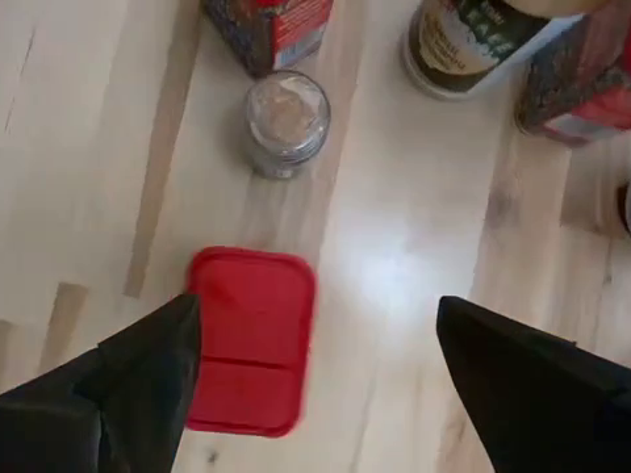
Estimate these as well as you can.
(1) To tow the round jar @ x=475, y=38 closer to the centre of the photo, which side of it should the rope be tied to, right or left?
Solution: left
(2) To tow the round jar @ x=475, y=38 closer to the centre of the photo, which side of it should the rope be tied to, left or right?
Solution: left
